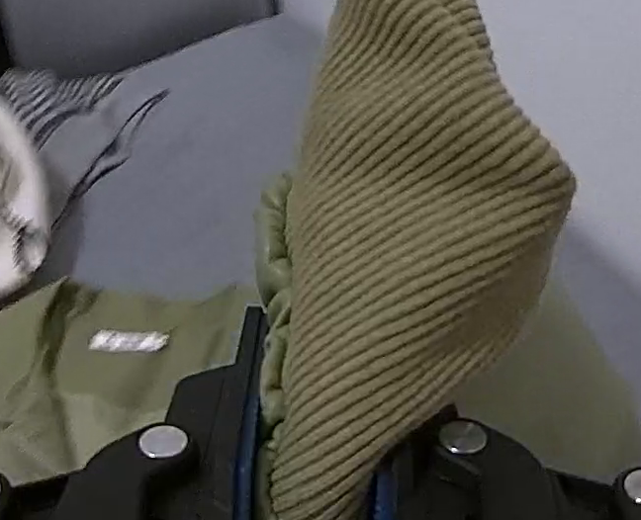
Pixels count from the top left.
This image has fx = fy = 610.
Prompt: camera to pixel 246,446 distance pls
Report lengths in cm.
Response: ~8.4 cm

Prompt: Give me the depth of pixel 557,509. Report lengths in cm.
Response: ~6.8 cm

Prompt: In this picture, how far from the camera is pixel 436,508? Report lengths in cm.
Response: ~7.4 cm

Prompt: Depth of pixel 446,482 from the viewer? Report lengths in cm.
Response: ~7.8 cm

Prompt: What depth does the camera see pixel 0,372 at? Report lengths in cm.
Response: ~42.8 cm

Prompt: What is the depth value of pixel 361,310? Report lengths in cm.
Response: ~7.9 cm

